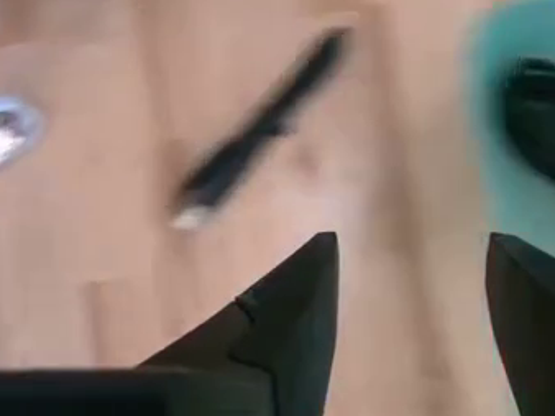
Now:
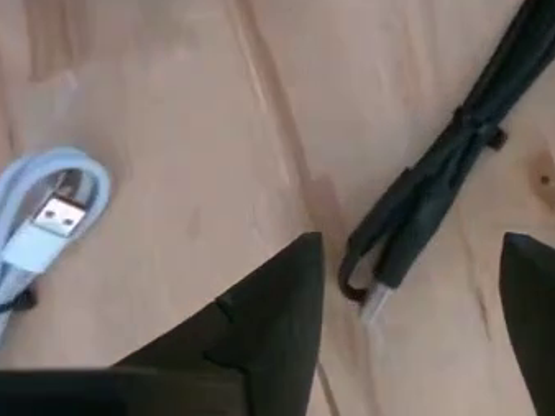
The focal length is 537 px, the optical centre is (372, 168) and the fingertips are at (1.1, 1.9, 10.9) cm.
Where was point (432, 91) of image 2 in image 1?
[254, 96]
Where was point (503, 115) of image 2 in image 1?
[291, 118]
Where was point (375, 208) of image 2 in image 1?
[210, 162]
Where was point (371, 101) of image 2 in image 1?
[216, 96]
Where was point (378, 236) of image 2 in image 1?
[210, 179]
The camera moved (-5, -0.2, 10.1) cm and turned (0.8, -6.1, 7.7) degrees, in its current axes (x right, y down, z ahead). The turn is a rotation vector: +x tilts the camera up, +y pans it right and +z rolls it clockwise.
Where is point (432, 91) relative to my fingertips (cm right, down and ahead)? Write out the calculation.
Match in image 1: (254, 96)
Lens distortion: small
With the camera's turn undone = (254, 96) rotated by (-0.8, 6.1, -7.7) degrees = (305, 117)
Shift in x = 305 - 432 = -127 px
Pixels from centre = 305 - 372 = -67 px
Depth = (focal length · move right - pixels from centre · move ahead) / shift = (537 · (-5) - (-67) · 10.1) / (-127) = (-2685 - (-676.7)) / (-127) = -2008.3 / (-127) = 15.8 cm
Right of the camera = (x - centre x) · depth / focal length = (432 - 372) · 15.8 / 537 = 1.8 cm
Down from the camera = (y - centre y) · depth / focal length = (91 - 168) · 15.8 / 537 = -2.3 cm
Offset = (right, down, depth) - fingertips = (1.8, -2.3, 15.8) - (1.1, 1.9, 10.9) = (0.7, -4.2, 4.9) cm
Would closing now pinch that exact spot? no
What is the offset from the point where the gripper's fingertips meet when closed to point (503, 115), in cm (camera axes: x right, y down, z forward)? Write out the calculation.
Match in image 1: (291, 118)
Lens distortion: small
With the camera's turn undone = (291, 118) rotated by (-0.8, 6.1, -7.7) degrees = (343, 133)
Shift in x = 343 - 503 = -160 px
Pixels from centre = 343 - 372 = -29 px
Depth = (focal length · move right - pixels from centre · move ahead) / shift = (537 · (-5) - (-29) · 10.1) / (-160) = (-2685 - (-292.9)) / (-160) = -2392.1 / (-160) = 15.0 cm
Right of the camera = (x - centre x) · depth / focal length = (503 - 372) · 15.0 / 537 = 3.7 cm
Down from the camera = (y - centre y) · depth / focal length = (115 - 168) · 15.0 / 537 = -1.5 cm
Offset = (right, down, depth) - fingertips = (3.7, -1.5, 15.0) - (1.1, 1.9, 10.9) = (2.6, -3.4, 4.1) cm
Would closing now pinch that exact spot? no
